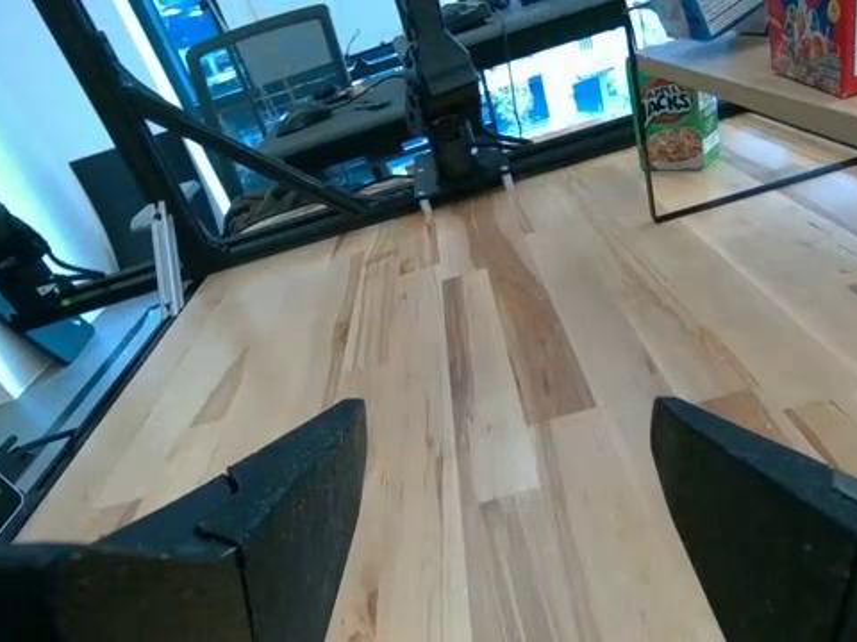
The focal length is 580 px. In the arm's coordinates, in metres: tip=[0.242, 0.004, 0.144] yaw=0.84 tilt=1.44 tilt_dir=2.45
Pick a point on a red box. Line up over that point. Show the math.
Red box: at (852, 45)
Going straight down, the gripper lands: below the picture
Gap right in the picture ≈ 0.157 m
Gap up in the picture ≈ 0.169 m
Picture right, in the arm's axes = (cos(yaw), sin(yaw)) = (cos(0.84), sin(0.84)) = (0.667, 0.745)
Picture up, in the arm's axes = (-sin(yaw), cos(yaw)) = (-0.745, 0.667)
Move = gap right * picture right + gap up * picture up = 0.157 * (0.667, 0.745) + 0.169 * (-0.745, 0.667) = (-0.021, 0.230) m
New position = tip + move = (0.242, 0.004) + (-0.021, 0.230) = (0.221, 0.234) m
Length of the move = sqrt((-0.021)^2 + 0.230^2) = 0.231 m
Lined up before the move (within 0.02 m)? 0.231 >= 0.02, so no
